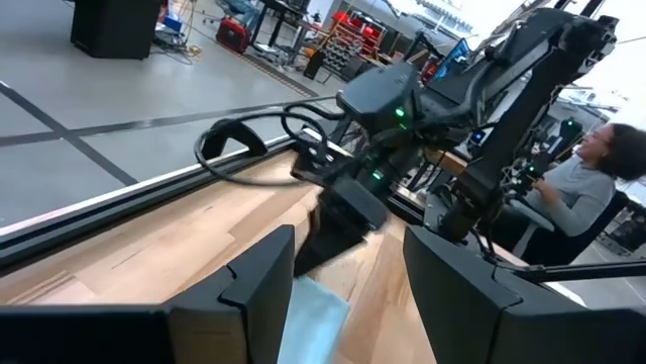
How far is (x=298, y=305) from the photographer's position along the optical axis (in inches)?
12.88

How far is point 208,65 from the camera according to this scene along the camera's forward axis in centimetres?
369.4

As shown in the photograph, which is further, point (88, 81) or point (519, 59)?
point (88, 81)

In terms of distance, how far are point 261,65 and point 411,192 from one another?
14.891ft

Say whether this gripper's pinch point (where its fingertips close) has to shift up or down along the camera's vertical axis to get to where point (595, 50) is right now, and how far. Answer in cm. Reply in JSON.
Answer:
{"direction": "up", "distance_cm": 18.2}

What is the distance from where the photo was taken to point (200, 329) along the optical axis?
0.041 m

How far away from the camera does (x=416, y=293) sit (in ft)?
0.313

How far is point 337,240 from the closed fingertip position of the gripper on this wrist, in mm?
226

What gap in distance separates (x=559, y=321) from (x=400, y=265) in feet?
1.489

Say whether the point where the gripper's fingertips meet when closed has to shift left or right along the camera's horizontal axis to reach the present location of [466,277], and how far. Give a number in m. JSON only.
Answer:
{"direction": "right", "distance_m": 0.020}

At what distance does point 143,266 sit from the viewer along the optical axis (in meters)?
0.283

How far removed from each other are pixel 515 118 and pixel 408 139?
0.199 metres

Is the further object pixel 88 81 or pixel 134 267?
pixel 88 81

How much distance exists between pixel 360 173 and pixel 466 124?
118 mm

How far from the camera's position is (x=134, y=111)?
2114 millimetres

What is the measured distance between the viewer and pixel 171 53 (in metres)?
3.439

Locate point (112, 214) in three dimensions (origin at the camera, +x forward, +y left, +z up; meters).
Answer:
(0.297, 0.195, -0.027)

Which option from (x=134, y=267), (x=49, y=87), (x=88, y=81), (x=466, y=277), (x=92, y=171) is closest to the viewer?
(x=466, y=277)

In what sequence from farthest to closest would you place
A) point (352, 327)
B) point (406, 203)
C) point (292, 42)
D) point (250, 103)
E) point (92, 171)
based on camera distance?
point (292, 42)
point (250, 103)
point (92, 171)
point (406, 203)
point (352, 327)

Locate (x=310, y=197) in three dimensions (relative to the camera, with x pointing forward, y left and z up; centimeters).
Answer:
(53.0, 2.4, -2.1)

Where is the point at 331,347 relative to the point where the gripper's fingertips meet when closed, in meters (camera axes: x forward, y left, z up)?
(0.195, 0.004, -0.133)

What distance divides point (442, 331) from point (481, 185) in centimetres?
52.0

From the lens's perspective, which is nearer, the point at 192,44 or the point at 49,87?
the point at 49,87

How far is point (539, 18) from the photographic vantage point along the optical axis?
1.251 ft

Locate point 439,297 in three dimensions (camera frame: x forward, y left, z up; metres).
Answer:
(0.081, -0.029, -0.028)

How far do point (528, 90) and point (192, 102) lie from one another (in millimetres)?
2683

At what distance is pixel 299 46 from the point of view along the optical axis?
4.804 m
